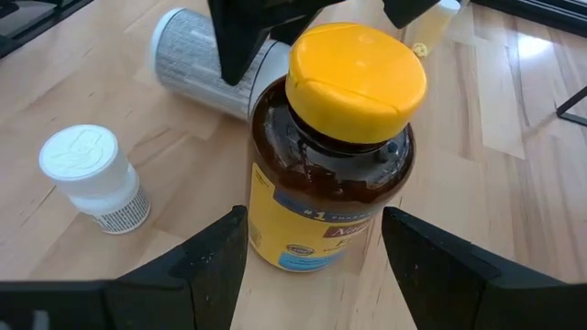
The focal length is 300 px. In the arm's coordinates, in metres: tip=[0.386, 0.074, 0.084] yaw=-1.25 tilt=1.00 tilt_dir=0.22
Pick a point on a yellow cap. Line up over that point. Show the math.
Yellow cap: at (355, 81)
Going straight down, the gripper lands at: (312, 231)
Offset right in the image ≈ 0.003 m
Offset up in the image ≈ 0.028 m
Image right, in the arm's axes = (cos(yaw), sin(yaw)) = (cos(-1.25), sin(-1.25)) = (0.315, -0.949)
Image up, in the arm's axes = (-sin(yaw), cos(yaw)) = (0.949, 0.315)
Move = offset right × image right + offset up × image up = 0.003 × (0.315, -0.949) + 0.028 × (0.949, 0.315) = (0.028, 0.006) m
New position = tip + move = (0.386, 0.074) + (0.028, 0.006) = (0.414, 0.080) m
Distance to move = √(0.028² + 0.006²) = 0.029 m
Already lined up (within 0.02 m)? 0.029 ≥ 0.02, so no
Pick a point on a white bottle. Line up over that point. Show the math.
White bottle: at (184, 60)
Going straight down, the gripper lands at: (312, 231)
Offset right in the image ≈ -0.082 m
Offset up in the image ≈ 0.138 m
Image right, in the arm's axes = (cos(yaw), sin(yaw)) = (cos(-1.25), sin(-1.25)) = (0.315, -0.949)
Image up, in the arm's axes = (-sin(yaw), cos(yaw)) = (0.949, 0.315)
Move = offset right × image right + offset up × image up = -0.082 × (0.315, -0.949) + 0.138 × (0.949, 0.315) = (0.105, 0.121) m
New position = tip + move = (0.386, 0.074) + (0.105, 0.121) = (0.491, 0.195) m
Distance to move = √(0.105² + 0.121²) = 0.160 m
Already lined up (within 0.02 m)? 0.160 ≥ 0.02, so no
